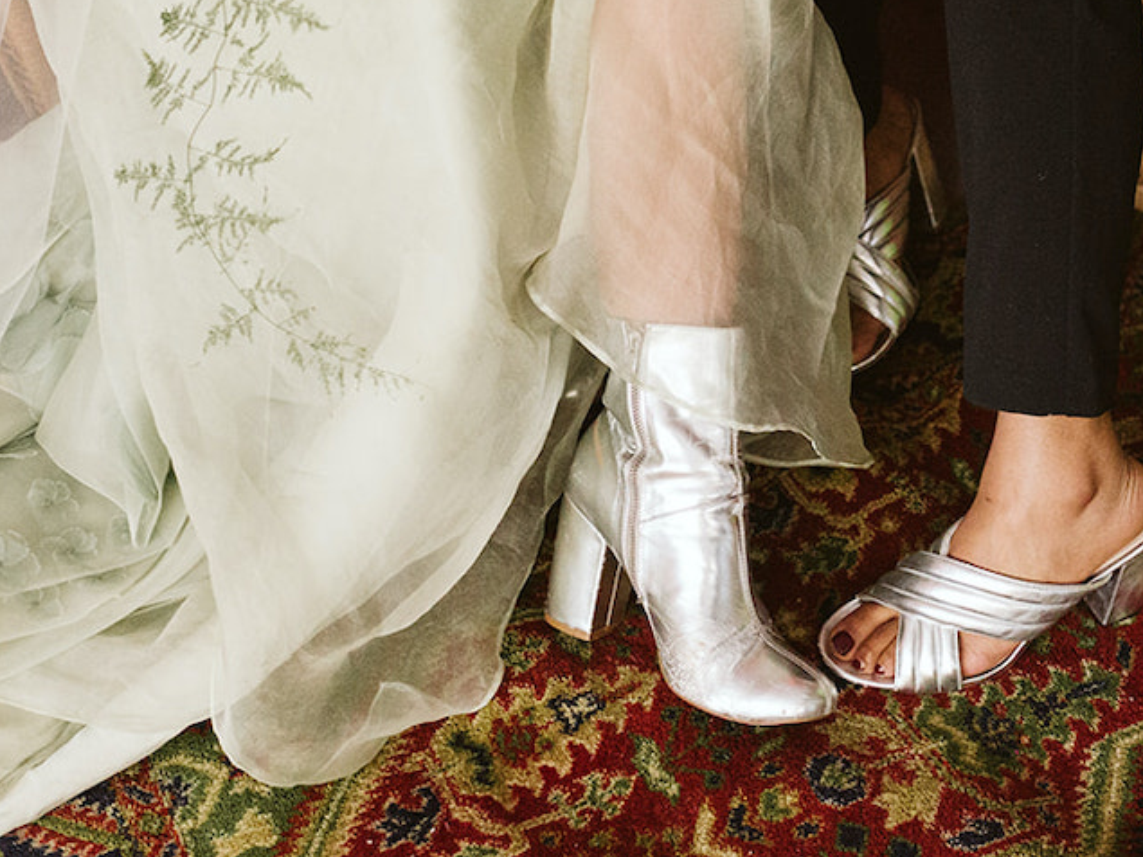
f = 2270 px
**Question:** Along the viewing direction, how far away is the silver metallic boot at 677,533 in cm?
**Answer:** 139 centimeters

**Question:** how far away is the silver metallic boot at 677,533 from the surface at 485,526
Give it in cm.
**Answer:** 12 centimeters

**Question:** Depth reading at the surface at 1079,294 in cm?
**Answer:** 137 centimeters

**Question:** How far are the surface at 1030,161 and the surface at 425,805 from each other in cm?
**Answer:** 53 centimeters

